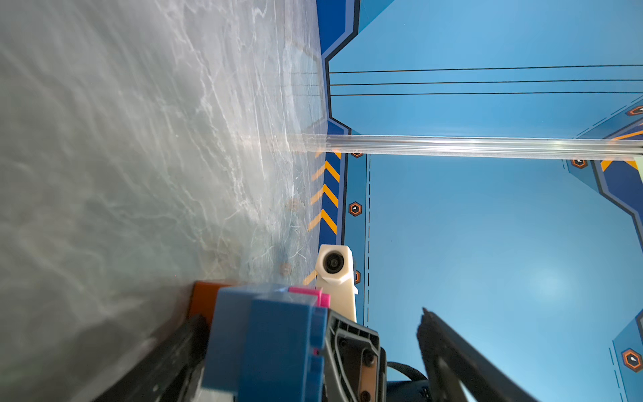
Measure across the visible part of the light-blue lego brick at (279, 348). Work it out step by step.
Real span: about 2.4 cm
Edges: (246, 346), (318, 351)
Span in pixels = sqrt((318 - 246)^2 + (351 - 346)^2) = 72 px
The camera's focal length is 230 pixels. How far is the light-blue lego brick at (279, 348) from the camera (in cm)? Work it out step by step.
Depth = focal length * real span / span in pixels = 230 * 2.4 / 72 = 7.7 cm
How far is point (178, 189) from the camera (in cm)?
9.3
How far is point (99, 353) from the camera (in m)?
0.065
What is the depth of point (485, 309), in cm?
62.2
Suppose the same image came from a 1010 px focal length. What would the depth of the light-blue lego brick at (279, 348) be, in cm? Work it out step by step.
Depth = focal length * real span / span in pixels = 1010 * 2.4 / 72 = 33.7 cm
